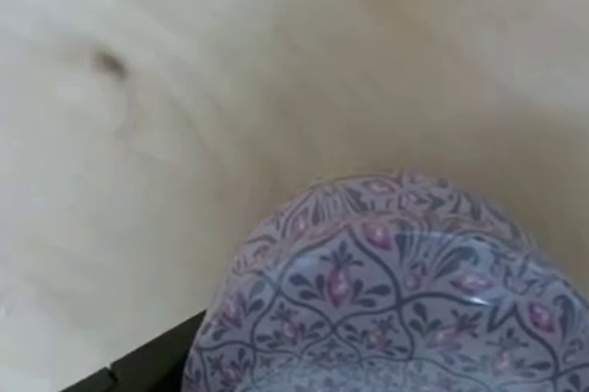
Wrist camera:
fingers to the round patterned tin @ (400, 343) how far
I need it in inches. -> 1.8 in
